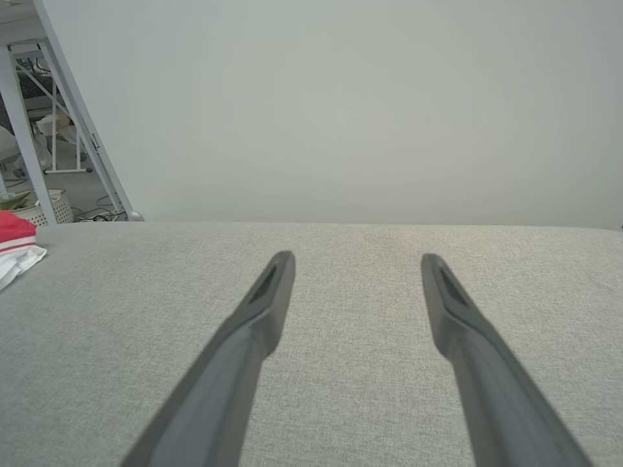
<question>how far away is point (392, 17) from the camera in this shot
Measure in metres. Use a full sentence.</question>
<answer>From the lens, point (392, 17) is about 0.478 m away.</answer>
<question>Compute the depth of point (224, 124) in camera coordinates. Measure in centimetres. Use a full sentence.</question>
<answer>From where the picture was taken, point (224, 124) is about 67.7 cm away.</answer>
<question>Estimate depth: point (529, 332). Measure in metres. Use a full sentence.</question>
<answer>Relative to the camera, point (529, 332) sits at a depth of 0.256 m.</answer>
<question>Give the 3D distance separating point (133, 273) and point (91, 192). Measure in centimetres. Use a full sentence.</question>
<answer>The direct distance between point (133, 273) and point (91, 192) works out to 178.9 cm.</answer>
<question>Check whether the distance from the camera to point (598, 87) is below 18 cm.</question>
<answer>Nope.</answer>
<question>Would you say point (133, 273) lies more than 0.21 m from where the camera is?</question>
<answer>Yep.</answer>
